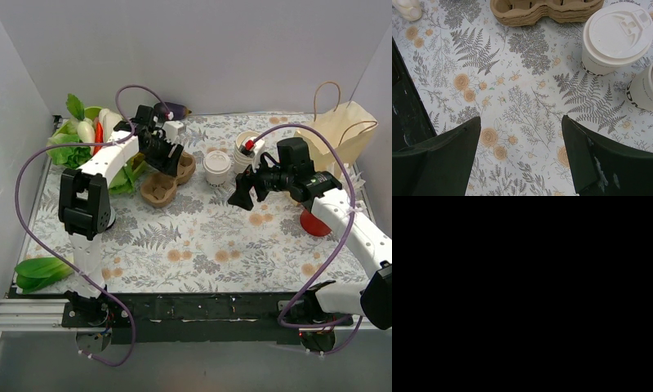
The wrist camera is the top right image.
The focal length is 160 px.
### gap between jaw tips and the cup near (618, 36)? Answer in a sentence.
From the end effector fingertips to the cup near (618, 36) it is 17.7 centimeters.

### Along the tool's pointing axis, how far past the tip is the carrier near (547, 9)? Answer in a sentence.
The fingertips would draw even with the carrier near (547, 9) after a forward move of 24.3 centimeters.

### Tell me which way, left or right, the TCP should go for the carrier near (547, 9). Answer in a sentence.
To grasp the carrier near (547, 9), the jaws have to slide right.

